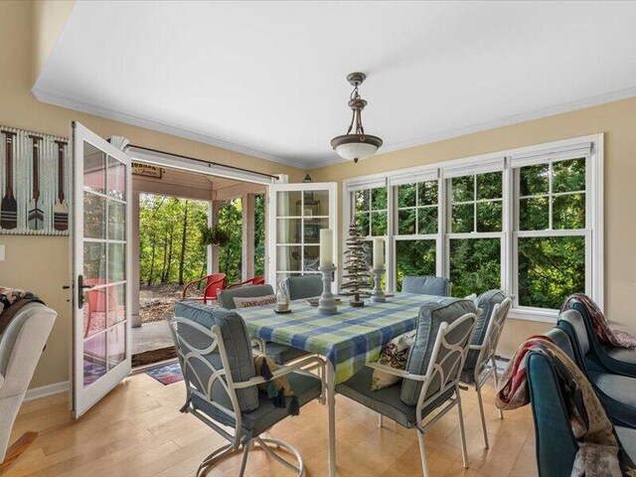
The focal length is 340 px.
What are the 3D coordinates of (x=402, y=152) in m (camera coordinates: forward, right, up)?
(4.17, 1.05, 1.07)

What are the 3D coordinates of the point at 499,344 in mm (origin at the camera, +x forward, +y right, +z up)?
(3432, 1849, -1079)

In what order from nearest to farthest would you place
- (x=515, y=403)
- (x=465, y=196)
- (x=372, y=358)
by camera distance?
(x=515, y=403), (x=372, y=358), (x=465, y=196)

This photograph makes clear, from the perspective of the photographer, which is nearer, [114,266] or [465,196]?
[114,266]

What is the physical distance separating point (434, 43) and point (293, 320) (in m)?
1.94

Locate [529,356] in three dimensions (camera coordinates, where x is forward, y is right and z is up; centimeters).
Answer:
(117, 74, -41)

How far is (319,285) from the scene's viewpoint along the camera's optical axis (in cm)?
336

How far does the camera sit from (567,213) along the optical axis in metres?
3.15

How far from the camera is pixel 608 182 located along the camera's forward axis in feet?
9.37

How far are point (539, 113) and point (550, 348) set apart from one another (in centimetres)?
284

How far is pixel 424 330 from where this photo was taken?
5.18 ft

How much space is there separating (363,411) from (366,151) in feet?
6.38

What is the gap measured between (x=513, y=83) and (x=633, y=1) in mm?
897

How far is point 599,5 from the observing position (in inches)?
71.2

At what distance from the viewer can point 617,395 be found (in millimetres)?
1775

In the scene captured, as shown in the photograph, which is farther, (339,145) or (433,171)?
(433,171)

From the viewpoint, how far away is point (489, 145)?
3.50 metres

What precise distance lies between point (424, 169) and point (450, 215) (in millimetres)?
615

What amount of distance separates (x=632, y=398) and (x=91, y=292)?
3568 millimetres

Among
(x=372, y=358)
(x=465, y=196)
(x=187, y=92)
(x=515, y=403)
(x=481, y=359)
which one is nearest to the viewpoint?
(x=515, y=403)

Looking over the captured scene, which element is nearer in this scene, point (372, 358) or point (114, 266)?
point (372, 358)

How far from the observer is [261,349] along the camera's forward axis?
241 centimetres

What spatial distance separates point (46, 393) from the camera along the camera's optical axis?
277 cm
